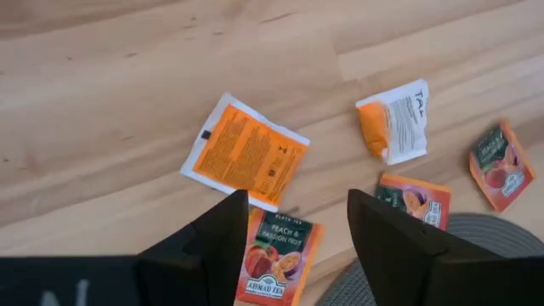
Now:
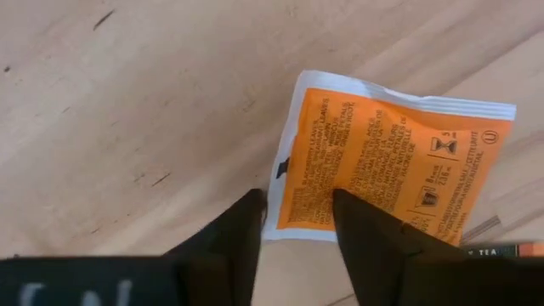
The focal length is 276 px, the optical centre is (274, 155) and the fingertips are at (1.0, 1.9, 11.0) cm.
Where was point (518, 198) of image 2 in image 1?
[308, 199]
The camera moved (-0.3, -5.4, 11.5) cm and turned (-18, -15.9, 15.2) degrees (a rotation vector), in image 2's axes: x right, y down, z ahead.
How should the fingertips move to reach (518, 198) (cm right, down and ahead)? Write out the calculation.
Match in image 1: (308, 199)
Lens distortion: small
With the camera's turn undone = (308, 199) rotated by (18, 15.9, -15.2) degrees = (390, 90)
Shift in x = 390 - 518 = -128 px
Pixels from centre = 390 - 274 = 116 px
Depth = (focal length * move right - pixels from centre * move ahead) / shift = (276 * (-0.3) - 116 * 11.5) / (-128) = (-82.8 - 1334) / (-128) = -1416.8 / (-128) = 11.1 cm
Right of the camera: about 10.0 cm
Down from the camera: about 1.7 cm
Offset = (right, down, depth) - fingertips = (10.0, 1.7, 11.1) - (1.0, 1.9, 11.0) = (9.0, -0.2, 0.1) cm
Would the fingertips close on that exact spot? no
